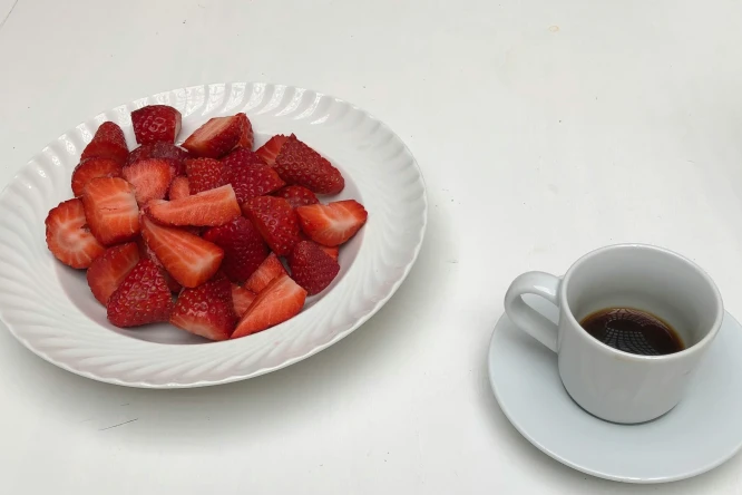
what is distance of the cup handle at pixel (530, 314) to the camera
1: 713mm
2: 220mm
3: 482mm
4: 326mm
3: 482mm
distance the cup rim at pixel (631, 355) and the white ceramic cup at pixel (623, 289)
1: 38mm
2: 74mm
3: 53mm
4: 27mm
3: 53mm
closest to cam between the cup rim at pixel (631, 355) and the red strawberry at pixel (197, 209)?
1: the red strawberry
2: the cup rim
2: the cup rim
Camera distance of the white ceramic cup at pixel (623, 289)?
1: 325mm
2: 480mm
2: 480mm
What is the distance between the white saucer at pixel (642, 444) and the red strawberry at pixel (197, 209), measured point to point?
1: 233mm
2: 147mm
1: 233mm
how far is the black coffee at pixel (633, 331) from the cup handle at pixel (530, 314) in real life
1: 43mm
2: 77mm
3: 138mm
1: 43mm
